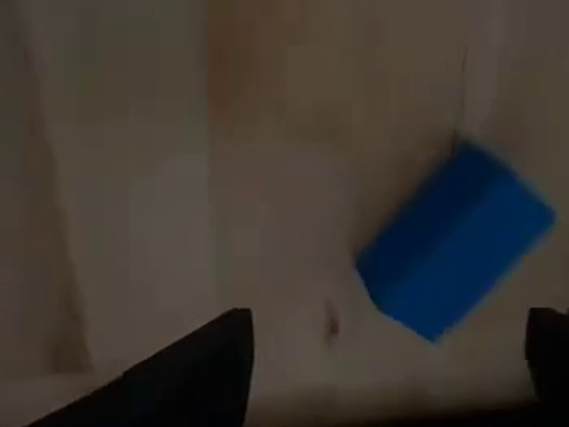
(1) Could you tell me how far to the left or right the blue block is from the fingers?
Solution: right by 2.9cm
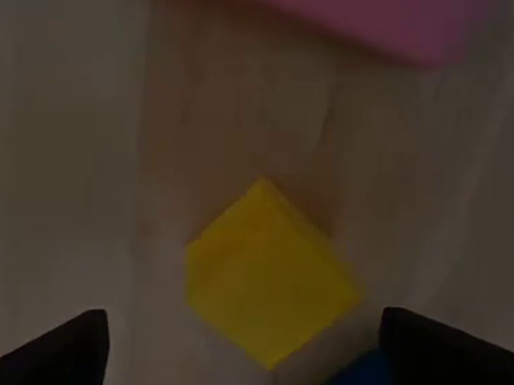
(2) Could you tell me how far to the left or right the yellow cube at (x=270, y=273) is from the fingers?
Solution: right by 0.5cm
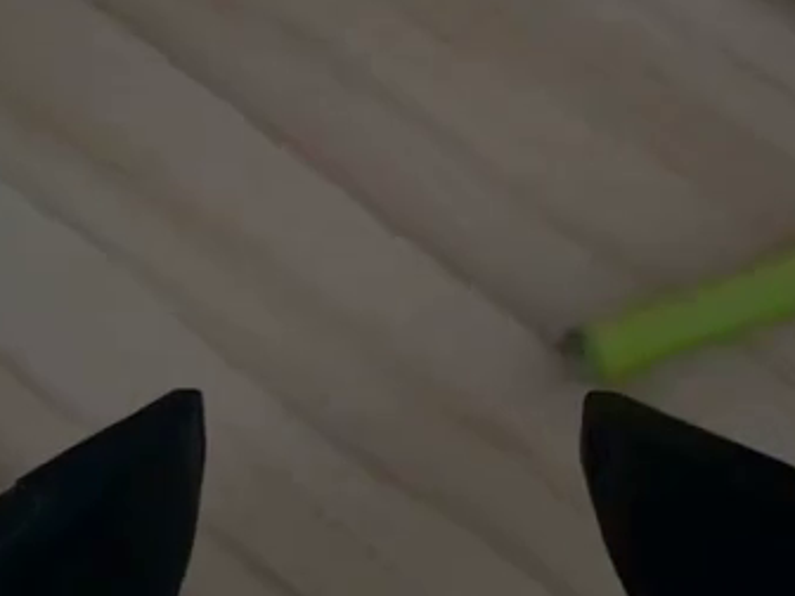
(3) Could you tell me how far to the left or right the thin green stick is from the fingers?
Solution: right by 9.2cm
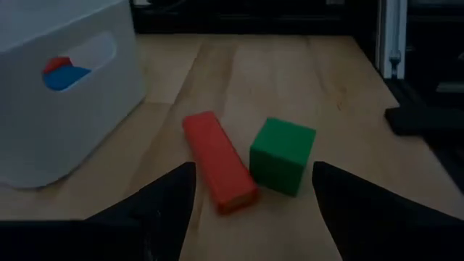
(4) Could you tell me how far to the left or right the blocks is from the fingers?
Solution: right by 1.6cm
